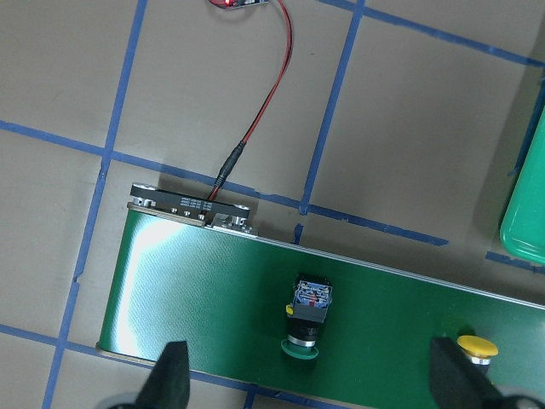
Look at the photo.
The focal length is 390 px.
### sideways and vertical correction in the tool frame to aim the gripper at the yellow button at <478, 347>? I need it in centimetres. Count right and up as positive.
+19.8, -11.8

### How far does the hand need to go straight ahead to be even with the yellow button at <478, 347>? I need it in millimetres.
241

